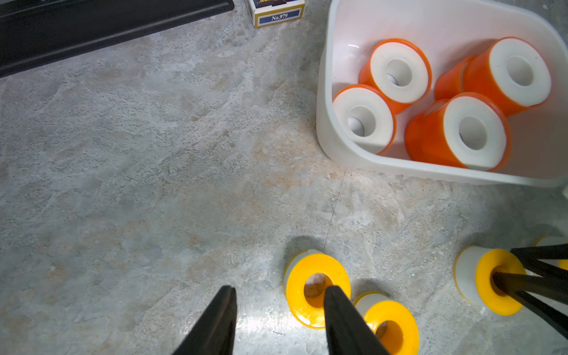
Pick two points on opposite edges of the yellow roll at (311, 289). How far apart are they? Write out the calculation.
Real size: about 5.9 cm
Edges: (292, 313), (336, 260)
Size in pixels = sqrt((336 - 292)^2 + (313 - 260)^2) = 69 px
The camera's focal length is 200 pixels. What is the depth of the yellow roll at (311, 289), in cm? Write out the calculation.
Distance = focal length * real size / size in pixels = 200 * 5.9 / 69 = 17.1 cm
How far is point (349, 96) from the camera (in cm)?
20.3
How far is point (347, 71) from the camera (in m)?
0.234
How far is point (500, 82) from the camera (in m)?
0.192
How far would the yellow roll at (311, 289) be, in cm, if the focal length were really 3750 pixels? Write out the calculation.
Distance = focal length * real size / size in pixels = 3750 * 5.9 / 69 = 320.7 cm
